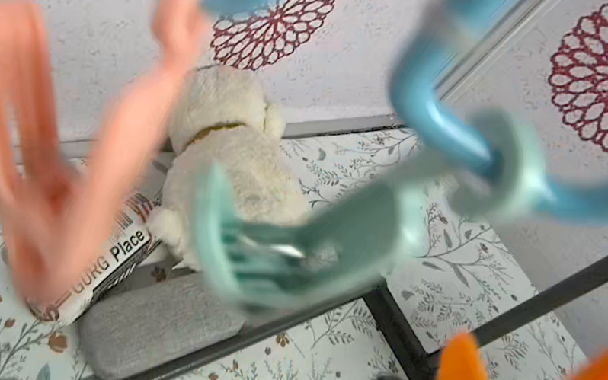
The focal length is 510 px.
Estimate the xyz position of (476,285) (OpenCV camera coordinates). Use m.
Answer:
(0.239, 0.124, 0.832)

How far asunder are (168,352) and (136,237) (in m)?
0.102

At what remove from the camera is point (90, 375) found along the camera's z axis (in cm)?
42.2

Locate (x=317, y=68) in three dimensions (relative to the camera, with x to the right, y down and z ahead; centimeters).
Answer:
(1.3, -17.2, 76.2)

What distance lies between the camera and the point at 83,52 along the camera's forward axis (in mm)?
472

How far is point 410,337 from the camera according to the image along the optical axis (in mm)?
647

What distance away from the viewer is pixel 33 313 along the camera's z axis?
412mm

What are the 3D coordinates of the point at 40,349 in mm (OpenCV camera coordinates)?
(-219, 122, 407)

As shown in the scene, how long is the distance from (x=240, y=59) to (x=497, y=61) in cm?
52.7

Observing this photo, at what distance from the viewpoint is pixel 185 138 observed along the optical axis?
0.570 m

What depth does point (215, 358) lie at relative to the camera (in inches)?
19.43

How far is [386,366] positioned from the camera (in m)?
0.628

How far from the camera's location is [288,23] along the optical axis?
0.630 meters

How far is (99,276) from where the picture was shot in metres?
0.433
